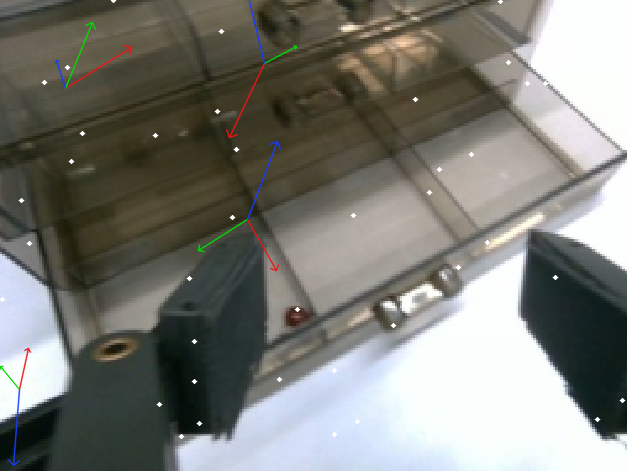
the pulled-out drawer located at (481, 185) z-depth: 19.5 cm.
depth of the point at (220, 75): 13.4 cm.
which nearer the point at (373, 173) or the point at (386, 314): The point at (386, 314).
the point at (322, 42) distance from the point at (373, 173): 7.6 cm.
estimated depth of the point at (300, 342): 14.4 cm.
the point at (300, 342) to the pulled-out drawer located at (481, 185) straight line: 11.4 cm.
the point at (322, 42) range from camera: 13.7 cm.
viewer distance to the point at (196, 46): 12.6 cm.
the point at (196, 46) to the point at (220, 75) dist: 1.1 cm.
